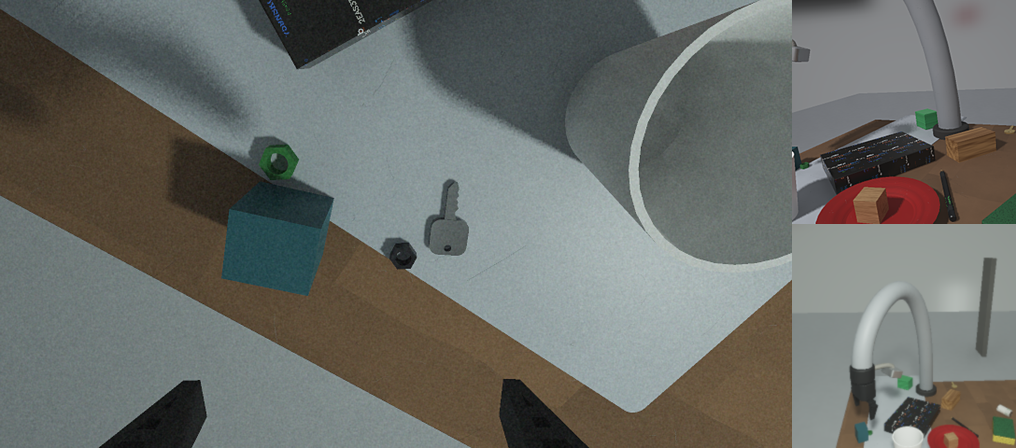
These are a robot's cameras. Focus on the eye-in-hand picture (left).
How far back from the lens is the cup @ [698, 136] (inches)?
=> 8.0 in
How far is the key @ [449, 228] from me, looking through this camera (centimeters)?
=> 23.3 cm
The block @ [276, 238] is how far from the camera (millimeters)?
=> 189 mm
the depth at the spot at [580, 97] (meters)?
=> 0.196 m
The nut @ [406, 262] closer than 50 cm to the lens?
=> yes
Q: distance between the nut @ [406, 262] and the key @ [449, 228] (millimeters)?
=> 31 mm
